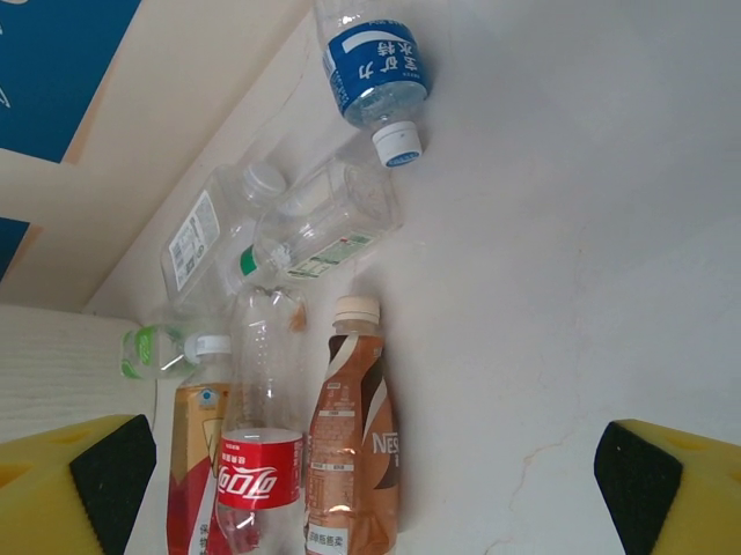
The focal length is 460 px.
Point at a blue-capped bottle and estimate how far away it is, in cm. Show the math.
Position in the image: (374, 68)
Edges: (332, 90), (421, 64)
Apparent size = sqrt((421 - 332)^2 + (90 - 64)^2) = 93 px
True size: about 6.2 cm
Depth = focal length * true size / apparent size = 460 * 6.2 / 93 = 30.7 cm
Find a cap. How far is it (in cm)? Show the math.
Position in the image: (397, 143)
Edges: (378, 151), (418, 136)
Apparent size = sqrt((418 - 378)^2 + (151 - 136)^2) = 43 px
True size: about 2.9 cm
Depth = focal length * true size / apparent size = 460 * 2.9 / 43 = 31.0 cm
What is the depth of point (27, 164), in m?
0.514
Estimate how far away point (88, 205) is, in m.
0.593
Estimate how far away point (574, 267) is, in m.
0.242
